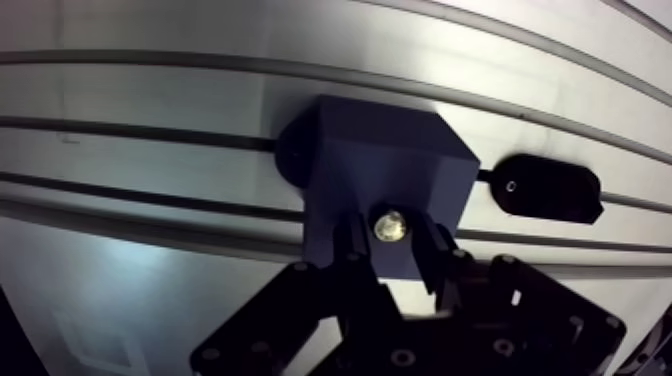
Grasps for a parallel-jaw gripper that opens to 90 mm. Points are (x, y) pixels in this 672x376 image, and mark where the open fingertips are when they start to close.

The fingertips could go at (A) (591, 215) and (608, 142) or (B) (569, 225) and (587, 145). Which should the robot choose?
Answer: B

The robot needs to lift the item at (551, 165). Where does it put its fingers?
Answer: [[544, 223], [560, 145]]

